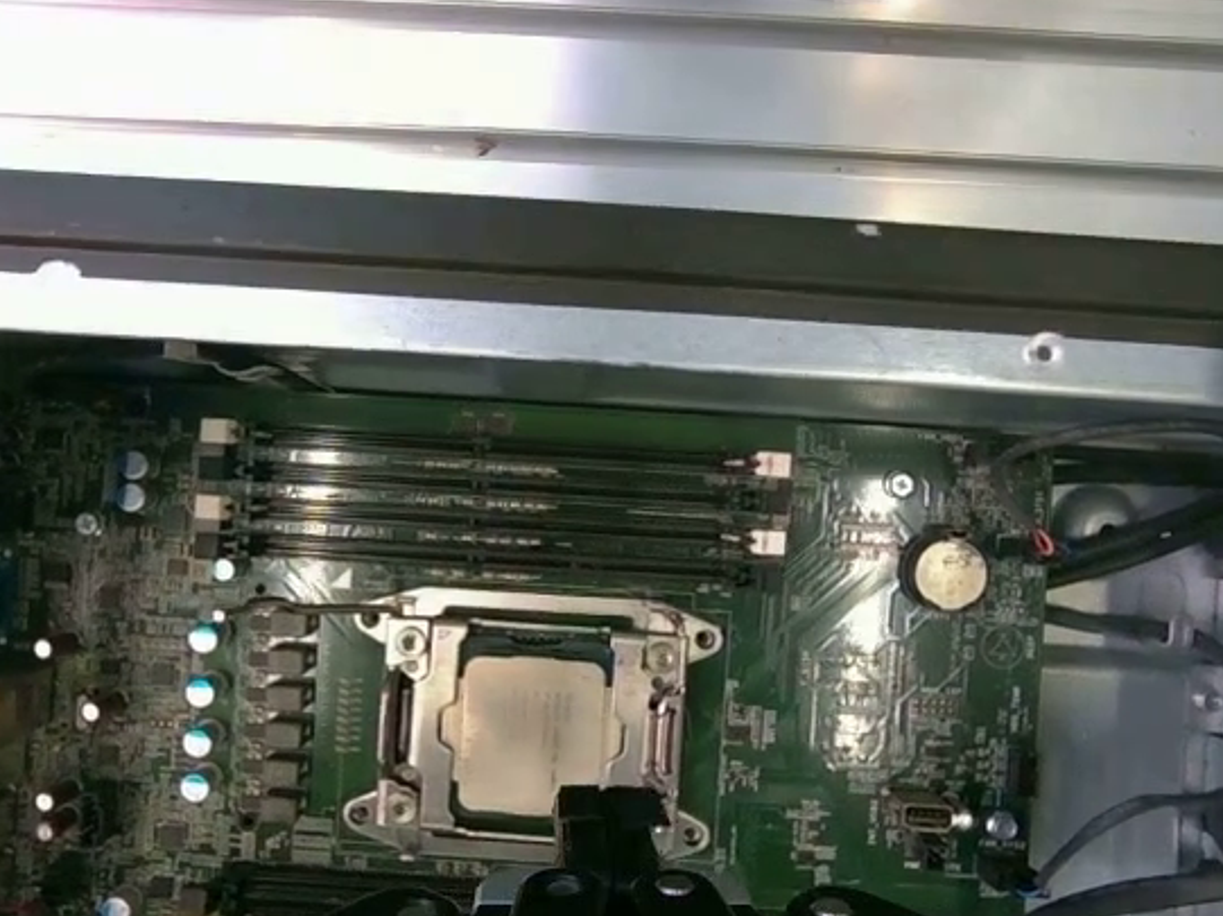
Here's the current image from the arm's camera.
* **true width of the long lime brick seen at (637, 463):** not found
